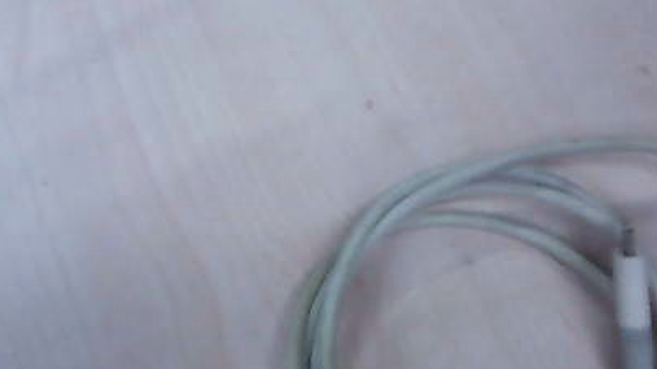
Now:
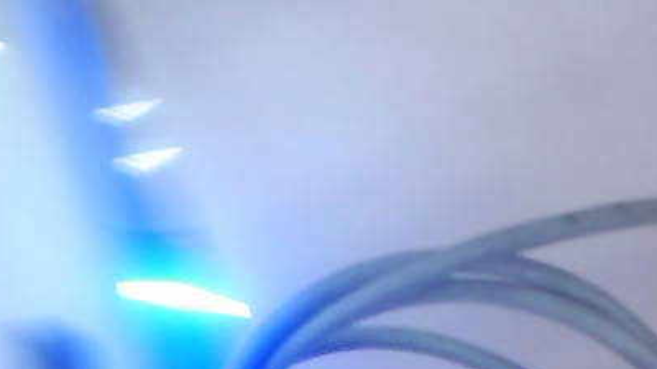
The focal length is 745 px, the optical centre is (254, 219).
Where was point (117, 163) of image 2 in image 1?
out of view
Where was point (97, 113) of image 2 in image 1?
out of view
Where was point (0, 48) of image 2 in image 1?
out of view
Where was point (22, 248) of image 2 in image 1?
out of view
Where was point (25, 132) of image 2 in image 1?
out of view
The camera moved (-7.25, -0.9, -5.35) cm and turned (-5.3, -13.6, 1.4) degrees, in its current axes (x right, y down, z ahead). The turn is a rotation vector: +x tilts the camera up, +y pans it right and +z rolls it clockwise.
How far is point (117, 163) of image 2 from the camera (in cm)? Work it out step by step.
In image 1: out of view, so can't triangulate
Depth ~ 32.2 cm
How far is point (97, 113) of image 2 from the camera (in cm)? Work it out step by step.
In image 1: out of view, so can't triangulate
Depth ~ 32.9 cm
